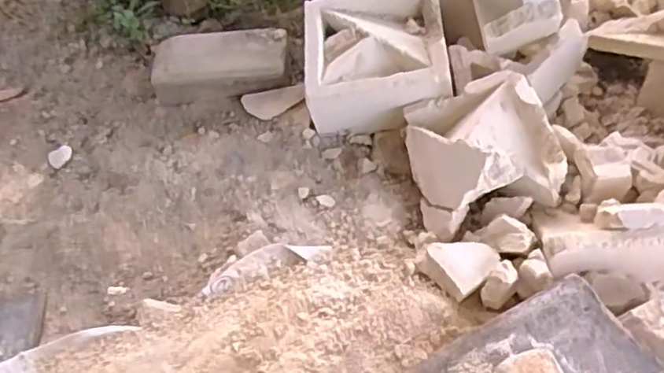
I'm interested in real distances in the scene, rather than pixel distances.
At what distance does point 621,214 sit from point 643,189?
0.407ft

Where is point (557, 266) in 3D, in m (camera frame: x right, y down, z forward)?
(0.251, 0.089, 0.695)

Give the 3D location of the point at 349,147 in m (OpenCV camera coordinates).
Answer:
(0.026, -0.056, 0.900)

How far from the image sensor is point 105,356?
72.3 centimetres

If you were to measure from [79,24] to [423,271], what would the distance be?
790mm

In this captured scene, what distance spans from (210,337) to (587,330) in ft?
1.301

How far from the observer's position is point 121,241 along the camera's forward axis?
33.23 inches

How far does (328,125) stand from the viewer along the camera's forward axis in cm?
87.0

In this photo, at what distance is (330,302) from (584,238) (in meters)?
0.291

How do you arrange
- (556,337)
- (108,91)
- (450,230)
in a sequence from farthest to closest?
(108,91), (450,230), (556,337)

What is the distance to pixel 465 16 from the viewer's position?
93.2 centimetres

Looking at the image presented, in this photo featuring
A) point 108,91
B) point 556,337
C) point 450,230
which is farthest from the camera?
point 108,91

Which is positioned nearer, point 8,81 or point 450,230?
point 450,230

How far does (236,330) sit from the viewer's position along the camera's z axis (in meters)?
0.677

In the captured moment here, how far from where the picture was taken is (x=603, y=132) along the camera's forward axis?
2.956ft

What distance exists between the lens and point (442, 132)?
82.7cm

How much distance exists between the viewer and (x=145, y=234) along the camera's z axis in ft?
2.772

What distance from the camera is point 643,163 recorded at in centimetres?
79.4

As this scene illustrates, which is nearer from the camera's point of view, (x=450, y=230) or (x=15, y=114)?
(x=450, y=230)

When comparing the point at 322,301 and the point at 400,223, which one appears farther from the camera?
the point at 400,223

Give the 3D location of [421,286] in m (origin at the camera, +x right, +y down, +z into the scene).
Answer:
(0.103, 0.114, 0.718)

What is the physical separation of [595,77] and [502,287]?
0.423 metres

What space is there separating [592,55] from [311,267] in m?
0.539
